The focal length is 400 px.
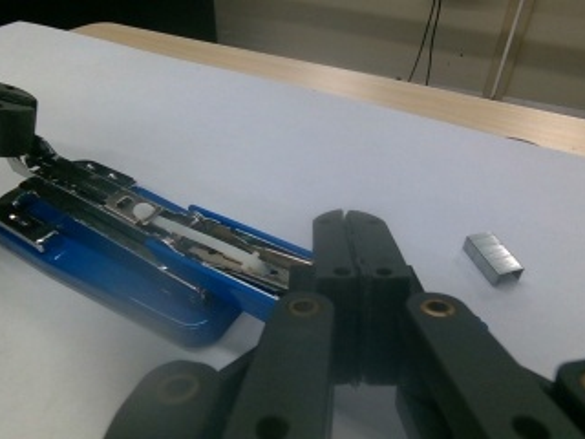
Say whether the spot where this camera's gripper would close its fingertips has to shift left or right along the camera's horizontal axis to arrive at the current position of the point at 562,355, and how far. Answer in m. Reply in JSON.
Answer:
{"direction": "right", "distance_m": 0.083}

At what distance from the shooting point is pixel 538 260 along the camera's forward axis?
171 millimetres

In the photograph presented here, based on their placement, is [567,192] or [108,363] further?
[567,192]

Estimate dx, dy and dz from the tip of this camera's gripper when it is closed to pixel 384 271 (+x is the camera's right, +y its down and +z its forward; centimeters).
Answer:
(0.4, 0.4, -3.5)

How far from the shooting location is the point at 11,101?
168 mm

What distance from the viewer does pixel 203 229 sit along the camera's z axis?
148mm

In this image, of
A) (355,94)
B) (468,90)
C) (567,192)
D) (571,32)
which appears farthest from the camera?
(468,90)

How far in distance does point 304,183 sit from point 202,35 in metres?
1.13

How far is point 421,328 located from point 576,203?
0.617ft

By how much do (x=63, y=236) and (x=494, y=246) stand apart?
18.7 centimetres

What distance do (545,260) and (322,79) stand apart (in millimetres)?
271

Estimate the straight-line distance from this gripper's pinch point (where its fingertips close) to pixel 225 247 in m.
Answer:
0.05

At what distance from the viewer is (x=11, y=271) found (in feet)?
0.59

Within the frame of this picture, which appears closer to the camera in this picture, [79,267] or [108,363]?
[108,363]

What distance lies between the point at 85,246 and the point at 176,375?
5.44 inches

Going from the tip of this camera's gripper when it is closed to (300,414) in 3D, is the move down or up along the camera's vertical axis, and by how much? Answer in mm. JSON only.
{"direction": "down", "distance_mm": 16}

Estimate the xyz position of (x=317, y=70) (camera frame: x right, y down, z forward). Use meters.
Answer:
(0.025, -0.149, 0.395)

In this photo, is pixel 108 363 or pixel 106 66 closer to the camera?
pixel 108 363

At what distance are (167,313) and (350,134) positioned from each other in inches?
6.48

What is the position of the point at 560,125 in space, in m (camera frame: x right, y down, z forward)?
(0.210, -0.074, 0.300)

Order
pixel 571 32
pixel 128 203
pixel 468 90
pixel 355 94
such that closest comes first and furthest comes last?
1. pixel 128 203
2. pixel 355 94
3. pixel 571 32
4. pixel 468 90

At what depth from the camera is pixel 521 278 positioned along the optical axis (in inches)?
6.45

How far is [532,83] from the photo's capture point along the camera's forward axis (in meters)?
1.18

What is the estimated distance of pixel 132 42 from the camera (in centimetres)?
47.2

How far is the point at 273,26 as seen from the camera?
1442 millimetres

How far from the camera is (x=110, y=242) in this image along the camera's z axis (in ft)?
0.53

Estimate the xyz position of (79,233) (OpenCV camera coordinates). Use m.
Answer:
(-0.090, 0.006, 0.171)
